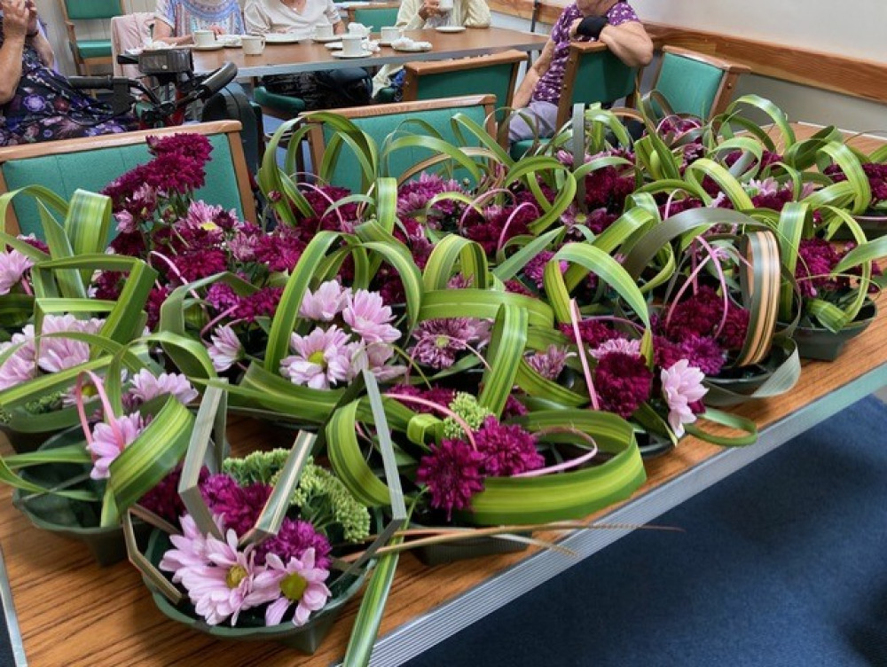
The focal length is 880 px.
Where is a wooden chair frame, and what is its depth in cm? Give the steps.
Location: (395, 109)
Edges: (308, 132), (494, 98)
Size in the image = √((494 - 308)² + (132 - 98)²) = 189 px
Physical size ≈ 44.7 cm
Depth = focal length × physical size / size in the image = 880 × 44.7 / 189 = 208.1 cm
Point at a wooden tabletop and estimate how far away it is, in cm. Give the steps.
Location: (383, 57)
Edges: (194, 65), (545, 38)
Size in the image = √((545 - 194)² + (65 - 38)²) = 352 px
Physical size ≈ 134.1 cm
Depth = focal length × physical size / size in the image = 880 × 134.1 / 352 = 335.2 cm
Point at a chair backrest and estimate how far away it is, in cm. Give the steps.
Location: (397, 121)
Edges: (312, 155), (493, 105)
Size in the image = √((493 - 312)² + (155 - 105)²) = 188 px
Physical size ≈ 45.7 cm
Depth = focal length × physical size / size in the image = 880 × 45.7 / 188 = 213.9 cm
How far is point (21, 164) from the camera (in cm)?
172.8
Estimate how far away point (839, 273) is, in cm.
142.9
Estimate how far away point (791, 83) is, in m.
3.474
